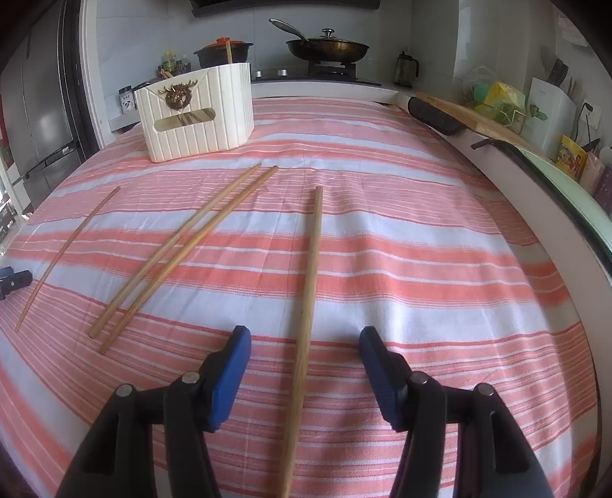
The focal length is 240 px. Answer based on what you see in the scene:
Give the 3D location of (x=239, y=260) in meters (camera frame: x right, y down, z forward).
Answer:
(-0.045, 0.007, 0.158)

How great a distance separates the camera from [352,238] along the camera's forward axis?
17.1cm

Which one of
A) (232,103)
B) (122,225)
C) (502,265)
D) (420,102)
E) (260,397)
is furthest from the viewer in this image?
(420,102)

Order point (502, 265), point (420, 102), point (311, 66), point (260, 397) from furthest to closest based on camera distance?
point (311, 66)
point (420, 102)
point (502, 265)
point (260, 397)

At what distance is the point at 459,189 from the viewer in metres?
0.241

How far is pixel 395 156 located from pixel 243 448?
1.114 ft

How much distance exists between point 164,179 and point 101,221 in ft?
0.306

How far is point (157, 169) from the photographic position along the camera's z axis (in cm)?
27.6

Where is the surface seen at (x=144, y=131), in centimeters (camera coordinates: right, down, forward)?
(-23.5, -17.8, 26.4)

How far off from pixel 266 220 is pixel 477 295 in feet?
0.559

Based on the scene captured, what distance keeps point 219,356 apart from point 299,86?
0.726 meters

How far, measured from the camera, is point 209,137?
0.286m

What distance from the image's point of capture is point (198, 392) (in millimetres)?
63

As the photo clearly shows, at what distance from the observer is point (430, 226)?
0.188m

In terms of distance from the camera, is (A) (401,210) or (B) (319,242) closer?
(B) (319,242)

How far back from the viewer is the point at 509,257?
0.160 metres

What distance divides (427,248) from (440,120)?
0.359 m

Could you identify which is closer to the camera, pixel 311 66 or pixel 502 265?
pixel 502 265

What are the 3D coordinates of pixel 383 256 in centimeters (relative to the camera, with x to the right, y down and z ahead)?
(5.3, 0.4, 15.8)

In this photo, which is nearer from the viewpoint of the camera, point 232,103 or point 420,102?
point 232,103

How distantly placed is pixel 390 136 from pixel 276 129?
188mm

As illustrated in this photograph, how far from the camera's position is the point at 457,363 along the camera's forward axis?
0.341ft

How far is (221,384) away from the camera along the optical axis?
0.069 meters
